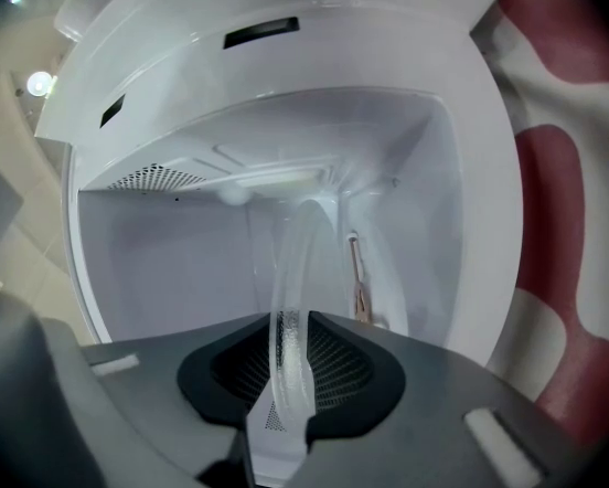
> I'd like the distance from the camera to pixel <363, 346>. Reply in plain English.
The depth of pixel <363, 346> is 2.6 inches.
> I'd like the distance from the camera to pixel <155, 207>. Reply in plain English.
The depth of pixel <155, 207> is 4.3 inches.
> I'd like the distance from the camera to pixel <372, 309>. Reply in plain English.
The depth of pixel <372, 309> is 6.0 inches.
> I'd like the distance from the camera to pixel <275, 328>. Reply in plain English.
The depth of pixel <275, 328> is 3.9 inches.
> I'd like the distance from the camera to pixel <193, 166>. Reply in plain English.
The depth of pixel <193, 166> is 2.8 inches.
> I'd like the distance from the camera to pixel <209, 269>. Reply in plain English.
The depth of pixel <209, 269> is 7.4 inches.
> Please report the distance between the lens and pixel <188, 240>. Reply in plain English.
The depth of pixel <188, 240> is 6.0 inches.
